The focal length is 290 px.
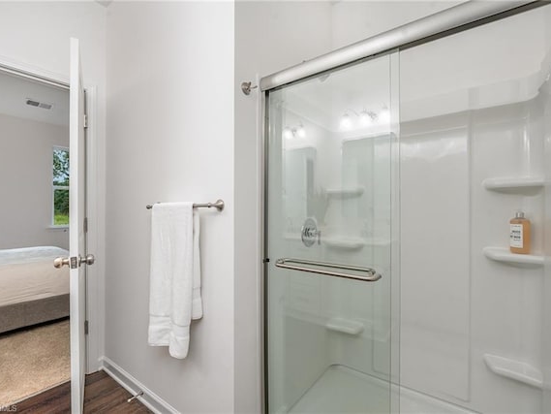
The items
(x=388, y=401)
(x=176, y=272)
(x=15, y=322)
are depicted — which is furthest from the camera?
(x=15, y=322)

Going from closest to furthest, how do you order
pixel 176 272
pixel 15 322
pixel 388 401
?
pixel 388 401
pixel 176 272
pixel 15 322

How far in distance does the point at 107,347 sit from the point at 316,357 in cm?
153

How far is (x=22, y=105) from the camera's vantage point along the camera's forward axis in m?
4.18

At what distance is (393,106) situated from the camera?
1.09m

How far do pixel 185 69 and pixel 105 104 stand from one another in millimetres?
1002

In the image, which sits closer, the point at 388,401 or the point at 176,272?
the point at 388,401

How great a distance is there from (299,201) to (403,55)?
3.90 ft

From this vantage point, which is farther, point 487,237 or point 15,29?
point 15,29

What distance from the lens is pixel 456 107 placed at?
154 centimetres

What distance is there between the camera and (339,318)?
1.38 m

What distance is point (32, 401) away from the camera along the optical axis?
1785 mm

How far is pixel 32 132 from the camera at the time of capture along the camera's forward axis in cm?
485

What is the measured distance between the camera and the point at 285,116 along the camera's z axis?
143 centimetres

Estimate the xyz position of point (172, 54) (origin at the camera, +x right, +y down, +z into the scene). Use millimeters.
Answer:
(-543, -807, 1571)

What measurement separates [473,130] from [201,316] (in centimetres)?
168

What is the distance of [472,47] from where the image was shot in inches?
60.7

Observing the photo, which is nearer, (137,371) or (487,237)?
(487,237)

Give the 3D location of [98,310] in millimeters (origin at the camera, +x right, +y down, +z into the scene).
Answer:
(-1248, 731, 2109)

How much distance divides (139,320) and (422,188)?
1.85 metres

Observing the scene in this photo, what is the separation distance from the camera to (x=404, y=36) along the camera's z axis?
102cm

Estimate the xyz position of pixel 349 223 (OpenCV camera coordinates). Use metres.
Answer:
(0.31, 0.07, 1.23)

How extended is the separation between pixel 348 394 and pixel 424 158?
130 centimetres
